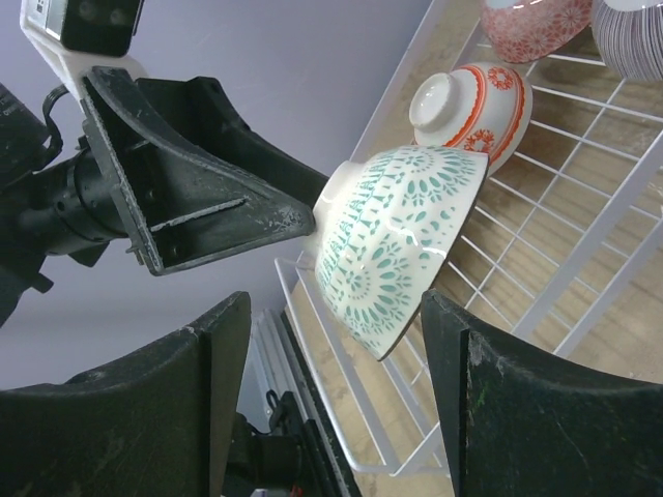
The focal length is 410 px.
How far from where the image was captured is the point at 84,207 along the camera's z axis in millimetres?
230

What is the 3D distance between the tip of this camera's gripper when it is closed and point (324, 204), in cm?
5.5

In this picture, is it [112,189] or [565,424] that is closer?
[565,424]

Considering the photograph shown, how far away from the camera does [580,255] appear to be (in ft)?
0.66

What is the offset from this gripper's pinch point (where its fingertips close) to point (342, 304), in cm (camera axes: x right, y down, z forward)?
(0.3, 0.7, 3.0)

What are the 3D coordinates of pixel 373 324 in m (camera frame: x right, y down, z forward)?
(0.015, 0.030, 0.172)

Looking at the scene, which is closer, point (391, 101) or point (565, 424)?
point (565, 424)

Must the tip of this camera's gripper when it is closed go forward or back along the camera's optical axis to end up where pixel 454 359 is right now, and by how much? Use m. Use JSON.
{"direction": "back", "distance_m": 0.043}

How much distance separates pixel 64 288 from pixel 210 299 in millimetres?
218

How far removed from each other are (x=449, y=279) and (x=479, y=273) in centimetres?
3.7

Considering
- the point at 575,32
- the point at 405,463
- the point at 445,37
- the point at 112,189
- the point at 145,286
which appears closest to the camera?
the point at 112,189

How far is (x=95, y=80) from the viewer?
0.582 ft

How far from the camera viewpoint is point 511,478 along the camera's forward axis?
77 millimetres

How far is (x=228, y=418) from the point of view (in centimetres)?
11.8

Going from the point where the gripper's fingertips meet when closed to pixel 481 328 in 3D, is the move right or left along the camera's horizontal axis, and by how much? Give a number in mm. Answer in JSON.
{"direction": "right", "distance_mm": 37}

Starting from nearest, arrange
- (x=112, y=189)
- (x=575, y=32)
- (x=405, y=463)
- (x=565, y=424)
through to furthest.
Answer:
(x=565, y=424) < (x=112, y=189) < (x=405, y=463) < (x=575, y=32)

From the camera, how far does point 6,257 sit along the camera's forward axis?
24.3 centimetres

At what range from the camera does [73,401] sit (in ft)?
0.17

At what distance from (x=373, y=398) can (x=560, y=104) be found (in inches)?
13.86

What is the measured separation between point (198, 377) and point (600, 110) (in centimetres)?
36.5

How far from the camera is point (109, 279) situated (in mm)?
629

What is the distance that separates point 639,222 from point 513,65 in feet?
0.73

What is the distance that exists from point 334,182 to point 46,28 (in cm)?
16.2

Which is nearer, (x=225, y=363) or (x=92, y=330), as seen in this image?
(x=225, y=363)

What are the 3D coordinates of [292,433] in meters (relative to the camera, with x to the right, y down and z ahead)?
(-0.063, 0.246, 0.555)

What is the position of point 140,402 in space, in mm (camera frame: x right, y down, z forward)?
(-33, 24, 67)

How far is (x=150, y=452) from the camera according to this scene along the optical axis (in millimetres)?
70
